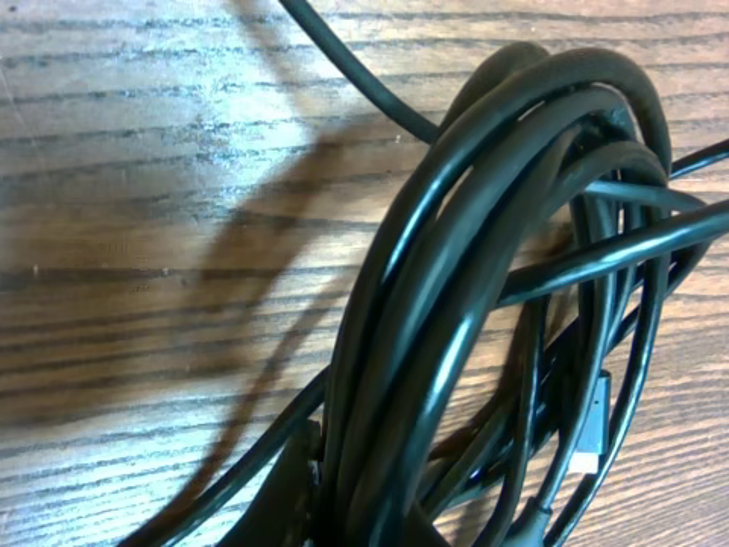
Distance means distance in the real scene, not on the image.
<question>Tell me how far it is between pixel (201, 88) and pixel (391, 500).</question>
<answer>Approx. 8.6 cm</answer>
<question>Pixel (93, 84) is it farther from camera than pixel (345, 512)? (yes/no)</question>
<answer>Yes</answer>
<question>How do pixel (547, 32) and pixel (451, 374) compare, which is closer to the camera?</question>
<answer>Pixel (451, 374)</answer>
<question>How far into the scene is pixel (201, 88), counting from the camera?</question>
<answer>Approx. 10.1 cm</answer>
